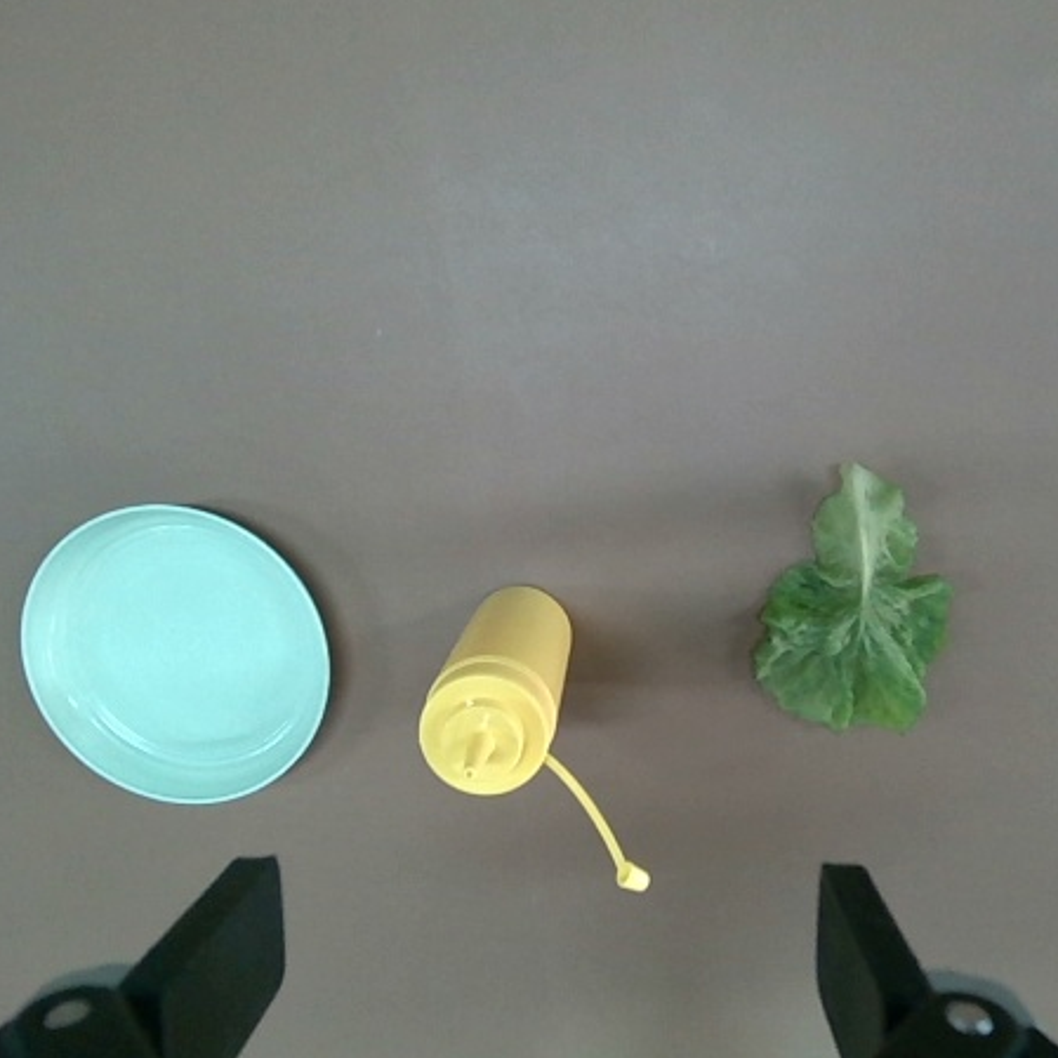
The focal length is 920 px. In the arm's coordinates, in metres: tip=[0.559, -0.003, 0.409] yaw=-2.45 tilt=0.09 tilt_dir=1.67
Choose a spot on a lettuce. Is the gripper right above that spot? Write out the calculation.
Lettuce: at (856, 620)
Going straight down, the gripper lands at: (628, 524)
Gap right in the picture ~ 0.139 m
Gap up in the picture ~ -0.058 m
Picture right, in the arm's axes = (cos(yaw), sin(yaw)) = (cos(-2.45), sin(-2.45)) = (-0.770, -0.638)
Picture up, in the arm's axes = (-sin(yaw), cos(yaw)) = (0.638, -0.770)
Move = gap right * picture right + gap up * picture up = 0.139 * (-0.770, -0.638) + (-0.058) * (0.638, -0.770) = (-0.144, -0.044) m
Goal = tip + move = (0.559, -0.003) + (-0.144, -0.044) = (0.415, -0.047) m
Distance to move = sqrt((-0.144)**2 + (-0.044)**2) = 0.151 m
Lined up (within 0.02 m)? 0.151 >= 0.02, so no
